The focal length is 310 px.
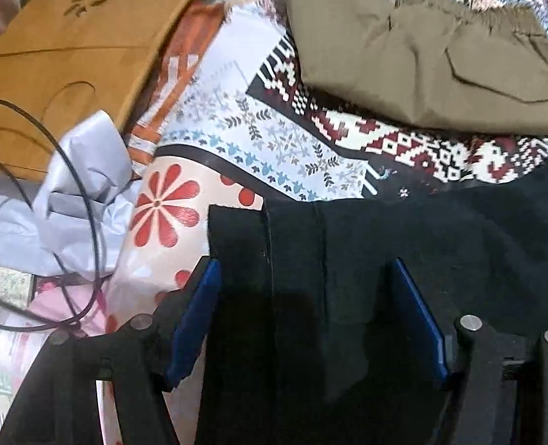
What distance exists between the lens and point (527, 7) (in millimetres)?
189

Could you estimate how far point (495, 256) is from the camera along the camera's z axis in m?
0.123

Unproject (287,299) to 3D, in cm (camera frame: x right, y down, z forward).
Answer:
(0.5, 3.0, 11.5)

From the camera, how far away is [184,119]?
0.515 feet

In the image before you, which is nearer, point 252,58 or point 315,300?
point 315,300

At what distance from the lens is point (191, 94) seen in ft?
0.547

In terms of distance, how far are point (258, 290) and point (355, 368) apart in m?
0.049

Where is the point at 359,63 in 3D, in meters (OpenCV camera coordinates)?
(0.056, -0.105, 0.178)

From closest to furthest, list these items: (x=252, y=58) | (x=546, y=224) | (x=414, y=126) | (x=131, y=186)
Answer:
(x=546, y=224)
(x=252, y=58)
(x=414, y=126)
(x=131, y=186)

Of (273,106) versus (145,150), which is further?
(145,150)

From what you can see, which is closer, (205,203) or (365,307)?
(365,307)

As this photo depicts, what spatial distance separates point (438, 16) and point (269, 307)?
28.7 cm

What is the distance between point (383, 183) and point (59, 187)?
227 millimetres

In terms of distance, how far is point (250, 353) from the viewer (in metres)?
0.111

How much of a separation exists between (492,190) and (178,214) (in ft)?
0.559

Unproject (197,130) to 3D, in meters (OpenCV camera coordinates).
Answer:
(-0.040, -0.046, 0.149)

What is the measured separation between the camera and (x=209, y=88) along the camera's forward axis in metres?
0.161

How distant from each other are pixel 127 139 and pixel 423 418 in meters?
0.321

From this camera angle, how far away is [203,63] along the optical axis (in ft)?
0.569

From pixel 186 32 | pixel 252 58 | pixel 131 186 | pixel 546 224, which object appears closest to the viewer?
pixel 546 224

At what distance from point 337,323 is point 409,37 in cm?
21.8

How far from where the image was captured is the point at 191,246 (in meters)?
0.133

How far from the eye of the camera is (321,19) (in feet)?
0.588
